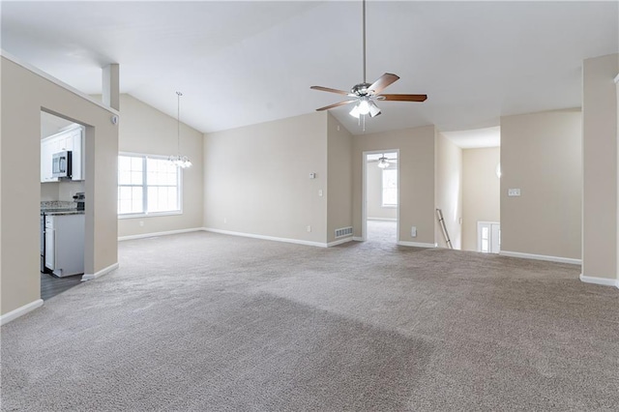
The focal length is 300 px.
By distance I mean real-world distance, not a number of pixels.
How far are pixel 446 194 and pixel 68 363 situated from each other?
25.7ft

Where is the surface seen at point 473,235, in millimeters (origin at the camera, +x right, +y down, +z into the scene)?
(5209, 937, 9578)

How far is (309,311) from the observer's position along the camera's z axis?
120 inches

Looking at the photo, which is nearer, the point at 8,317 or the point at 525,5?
the point at 8,317

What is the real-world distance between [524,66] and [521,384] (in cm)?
431

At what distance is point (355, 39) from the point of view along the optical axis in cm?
436

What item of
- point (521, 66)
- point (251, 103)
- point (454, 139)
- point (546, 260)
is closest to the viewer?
point (521, 66)

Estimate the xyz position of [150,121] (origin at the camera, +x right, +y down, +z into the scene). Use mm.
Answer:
(-4222, -2246, 8000)

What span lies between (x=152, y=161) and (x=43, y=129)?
239 centimetres

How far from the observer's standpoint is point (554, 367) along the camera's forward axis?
205 centimetres

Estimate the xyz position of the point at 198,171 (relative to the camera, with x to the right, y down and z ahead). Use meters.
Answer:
(-3.38, -1.05, 9.20)

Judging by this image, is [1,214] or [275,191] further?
[275,191]

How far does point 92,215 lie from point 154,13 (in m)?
2.72

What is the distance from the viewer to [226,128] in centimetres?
849

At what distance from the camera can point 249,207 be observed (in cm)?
810

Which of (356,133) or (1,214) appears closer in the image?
(1,214)

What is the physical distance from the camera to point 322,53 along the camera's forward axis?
479cm

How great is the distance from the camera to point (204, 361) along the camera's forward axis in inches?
84.4

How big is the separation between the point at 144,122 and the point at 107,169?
409cm

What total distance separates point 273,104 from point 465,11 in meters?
4.11

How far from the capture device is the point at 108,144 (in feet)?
14.5

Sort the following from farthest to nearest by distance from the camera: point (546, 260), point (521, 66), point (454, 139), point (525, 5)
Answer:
point (454, 139) > point (546, 260) > point (521, 66) > point (525, 5)

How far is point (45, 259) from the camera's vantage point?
14.8ft
